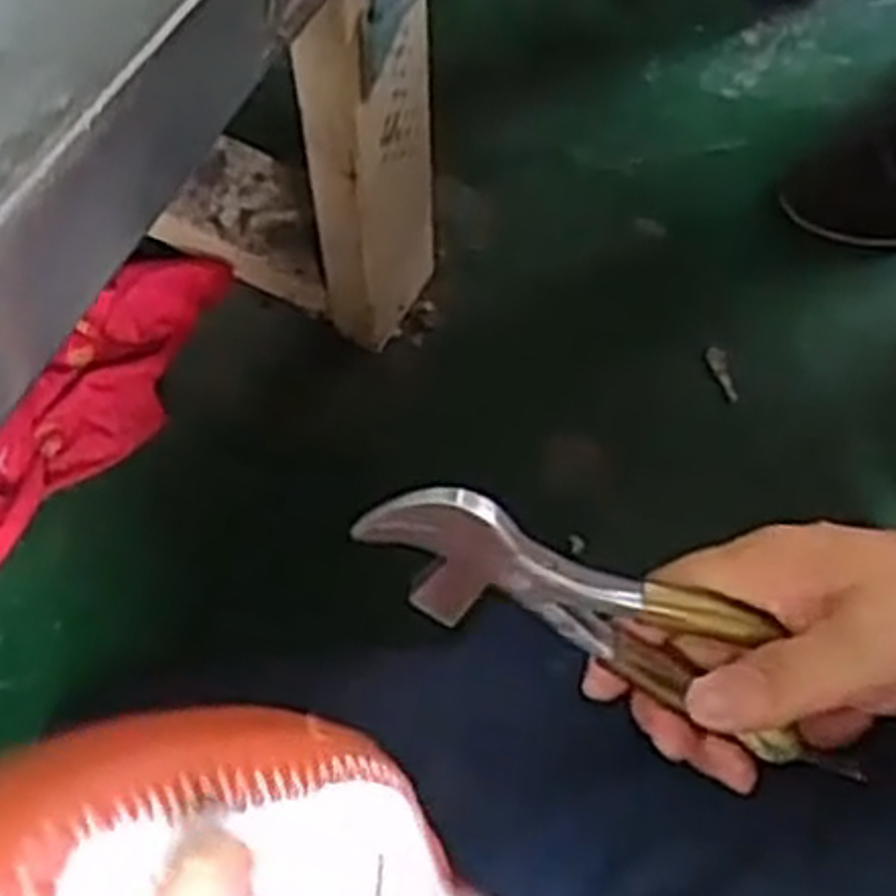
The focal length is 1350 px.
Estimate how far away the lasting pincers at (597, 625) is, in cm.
44.5
